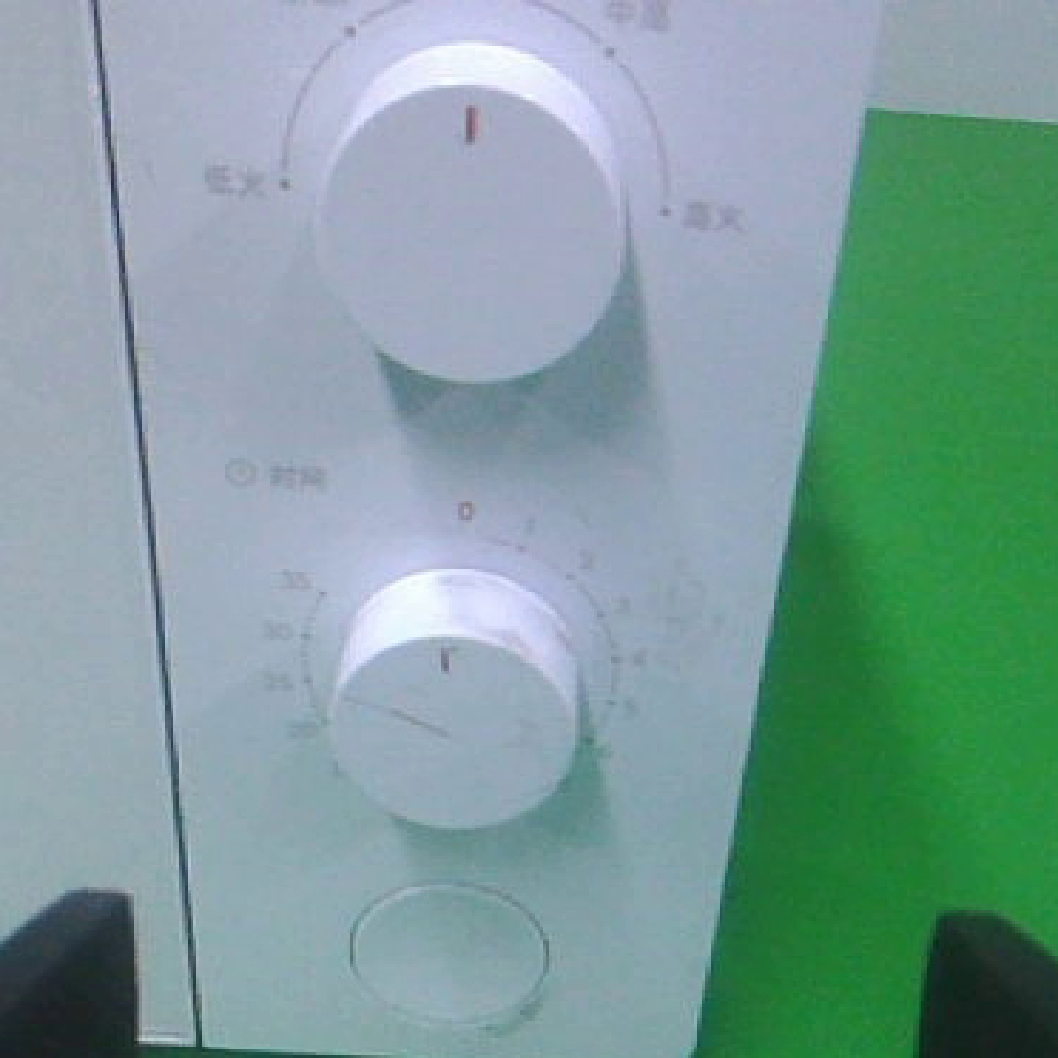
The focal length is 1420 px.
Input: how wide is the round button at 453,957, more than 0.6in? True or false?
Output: True.
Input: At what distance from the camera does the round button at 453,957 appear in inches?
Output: About 9.9in.
